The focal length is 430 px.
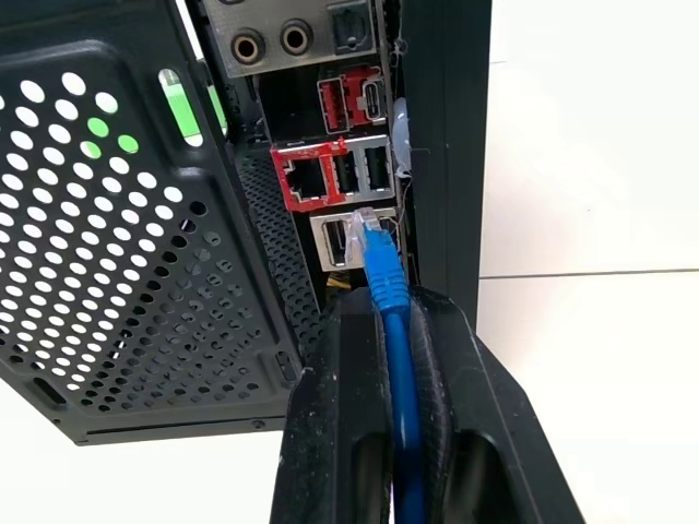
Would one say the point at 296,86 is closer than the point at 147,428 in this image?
Yes

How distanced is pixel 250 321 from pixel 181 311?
2.3 cm

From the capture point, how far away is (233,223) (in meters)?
0.12

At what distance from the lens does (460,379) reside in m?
0.06

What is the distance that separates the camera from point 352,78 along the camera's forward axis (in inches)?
4.09

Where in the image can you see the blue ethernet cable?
(391, 328)

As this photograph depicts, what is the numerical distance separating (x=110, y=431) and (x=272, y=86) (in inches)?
6.73

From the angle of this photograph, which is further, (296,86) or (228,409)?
(228,409)

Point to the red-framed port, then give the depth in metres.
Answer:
(307, 179), 0.121 metres

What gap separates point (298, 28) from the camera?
9.3cm

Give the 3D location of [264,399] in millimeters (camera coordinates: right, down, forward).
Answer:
(-33, 57, 181)

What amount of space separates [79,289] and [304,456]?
0.12 metres

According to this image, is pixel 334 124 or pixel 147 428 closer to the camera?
pixel 334 124

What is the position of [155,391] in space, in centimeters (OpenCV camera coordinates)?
(-7.7, 5.3, 17.6)

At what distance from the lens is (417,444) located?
0.07 m

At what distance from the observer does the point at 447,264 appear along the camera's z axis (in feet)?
0.44

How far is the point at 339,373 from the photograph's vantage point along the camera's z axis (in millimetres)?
64

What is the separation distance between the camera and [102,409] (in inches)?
7.20

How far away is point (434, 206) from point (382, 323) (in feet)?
0.17
